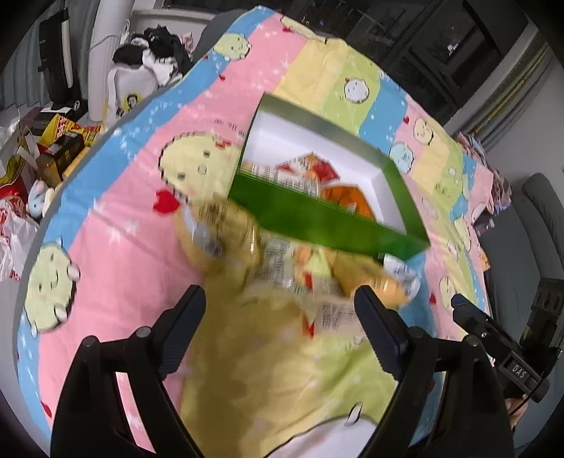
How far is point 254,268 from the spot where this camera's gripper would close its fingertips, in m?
0.062

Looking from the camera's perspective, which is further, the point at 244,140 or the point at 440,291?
the point at 440,291

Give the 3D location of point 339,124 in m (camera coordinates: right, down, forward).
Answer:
(0.150, -0.278, 0.503)

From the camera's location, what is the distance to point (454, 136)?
106.5 cm

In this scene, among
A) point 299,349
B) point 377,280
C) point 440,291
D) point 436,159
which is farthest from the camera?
point 436,159

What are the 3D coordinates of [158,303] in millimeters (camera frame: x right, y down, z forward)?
(-100, 59, 146)

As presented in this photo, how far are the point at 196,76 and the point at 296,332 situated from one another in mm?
452

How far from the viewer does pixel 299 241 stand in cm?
24.8

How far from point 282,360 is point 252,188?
6.11 inches

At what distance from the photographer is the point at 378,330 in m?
0.079

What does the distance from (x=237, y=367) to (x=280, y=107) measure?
1.128ft

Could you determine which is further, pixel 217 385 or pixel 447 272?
pixel 447 272

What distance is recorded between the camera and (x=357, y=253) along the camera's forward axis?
0.878 feet

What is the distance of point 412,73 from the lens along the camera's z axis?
91.6cm

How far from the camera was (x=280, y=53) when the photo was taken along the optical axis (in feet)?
1.276

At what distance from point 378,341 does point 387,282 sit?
0.481ft

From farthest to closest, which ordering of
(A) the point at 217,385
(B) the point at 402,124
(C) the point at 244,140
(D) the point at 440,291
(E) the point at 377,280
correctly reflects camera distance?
1. (B) the point at 402,124
2. (D) the point at 440,291
3. (C) the point at 244,140
4. (E) the point at 377,280
5. (A) the point at 217,385

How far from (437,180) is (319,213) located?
2.190 feet

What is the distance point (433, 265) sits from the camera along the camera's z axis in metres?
0.374

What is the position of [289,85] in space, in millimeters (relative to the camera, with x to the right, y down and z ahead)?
(16, -342, 428)

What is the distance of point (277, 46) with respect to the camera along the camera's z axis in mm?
379

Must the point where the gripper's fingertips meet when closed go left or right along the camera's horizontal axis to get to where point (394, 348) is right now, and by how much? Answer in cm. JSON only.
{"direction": "right", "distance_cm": 4.2}

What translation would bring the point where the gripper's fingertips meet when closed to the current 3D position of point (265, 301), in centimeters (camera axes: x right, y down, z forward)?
(-1.6, 3.2, 6.6)

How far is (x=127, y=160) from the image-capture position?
0.610 ft

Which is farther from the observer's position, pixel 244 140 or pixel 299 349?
pixel 244 140

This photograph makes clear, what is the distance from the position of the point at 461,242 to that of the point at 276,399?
2.602ft

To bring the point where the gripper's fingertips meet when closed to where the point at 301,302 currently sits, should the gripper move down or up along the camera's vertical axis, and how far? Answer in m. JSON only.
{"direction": "down", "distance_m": 0.027}
